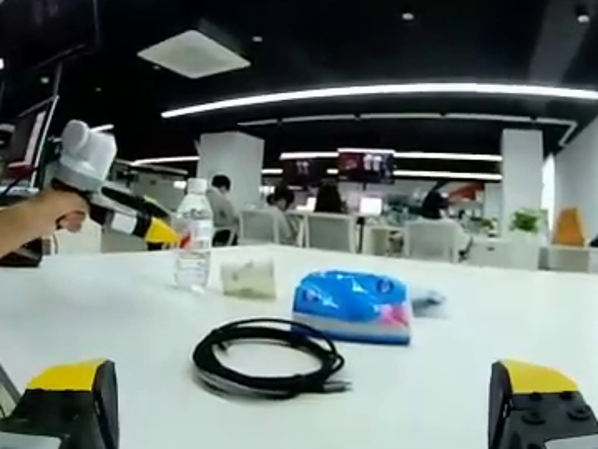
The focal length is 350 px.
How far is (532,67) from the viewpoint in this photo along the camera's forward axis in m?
3.09

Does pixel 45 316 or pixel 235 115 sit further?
pixel 235 115

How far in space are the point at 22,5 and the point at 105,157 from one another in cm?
95.2

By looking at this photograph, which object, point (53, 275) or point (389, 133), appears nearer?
point (53, 275)

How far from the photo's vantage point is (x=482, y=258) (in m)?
2.89

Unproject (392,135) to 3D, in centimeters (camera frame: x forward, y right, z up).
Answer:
(500.6, 140.2, 131.1)

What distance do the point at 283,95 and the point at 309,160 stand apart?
95.7cm

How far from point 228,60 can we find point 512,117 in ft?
13.17

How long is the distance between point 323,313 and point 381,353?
8.0 centimetres

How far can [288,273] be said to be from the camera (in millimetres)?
809

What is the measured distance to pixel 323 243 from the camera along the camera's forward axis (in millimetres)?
3085

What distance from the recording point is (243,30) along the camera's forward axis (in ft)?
10.76

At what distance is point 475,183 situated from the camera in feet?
15.21

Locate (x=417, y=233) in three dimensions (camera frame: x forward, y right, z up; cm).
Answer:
(286.2, 100.1, -8.3)

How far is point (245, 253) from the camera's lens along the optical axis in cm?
116.9

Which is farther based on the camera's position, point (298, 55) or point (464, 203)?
point (464, 203)

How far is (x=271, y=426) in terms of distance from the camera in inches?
7.82

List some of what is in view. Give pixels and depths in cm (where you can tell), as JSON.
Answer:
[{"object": "tissue pack", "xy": [354, 306], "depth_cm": 38.7}, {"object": "cable", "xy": [269, 360]}, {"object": "bottle", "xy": [195, 238], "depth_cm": 54.7}]
